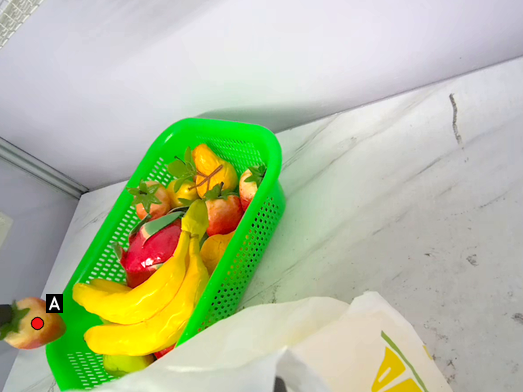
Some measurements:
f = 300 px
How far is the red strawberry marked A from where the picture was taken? 36.2cm
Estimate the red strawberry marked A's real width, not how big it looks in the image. 5.7cm
